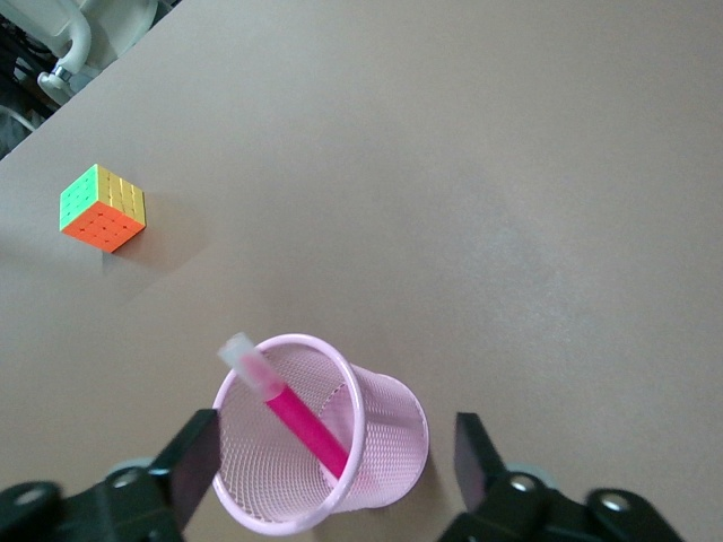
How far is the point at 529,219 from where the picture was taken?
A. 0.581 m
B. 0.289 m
B. 0.289 m
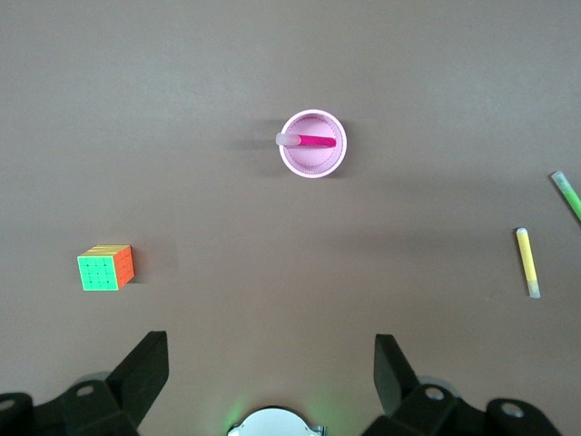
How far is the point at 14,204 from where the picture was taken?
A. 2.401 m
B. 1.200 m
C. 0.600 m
C. 0.600 m
